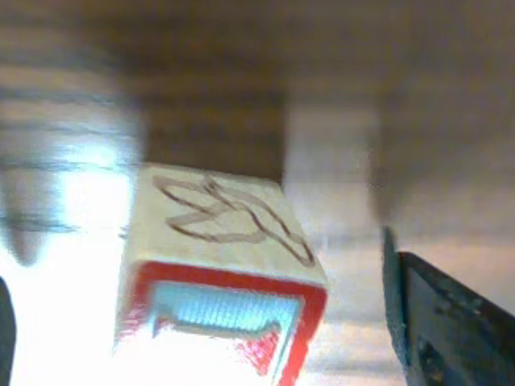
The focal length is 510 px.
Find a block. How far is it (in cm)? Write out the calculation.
Position in the image: (222, 287)
Edge pixels: (121, 275), (324, 301)
Apparent size = √((324 - 121)² + (301 - 275)²) = 205 px
Physical size ≈ 3.0 cm
Distance from the camera = focal length × physical size / apparent size = 510 × 3.0 / 205 = 7.5 cm
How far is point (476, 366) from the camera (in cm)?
6.8
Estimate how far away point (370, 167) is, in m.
0.100
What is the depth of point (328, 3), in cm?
8.8
